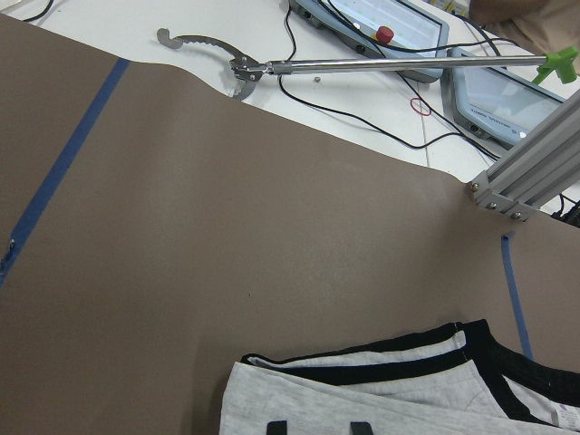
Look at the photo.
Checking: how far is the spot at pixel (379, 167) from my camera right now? 42.4 centimetres.
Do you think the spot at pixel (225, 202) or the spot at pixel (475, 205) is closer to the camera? The spot at pixel (225, 202).
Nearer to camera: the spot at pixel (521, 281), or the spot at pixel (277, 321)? The spot at pixel (277, 321).
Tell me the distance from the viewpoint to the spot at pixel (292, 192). 36.4 centimetres.
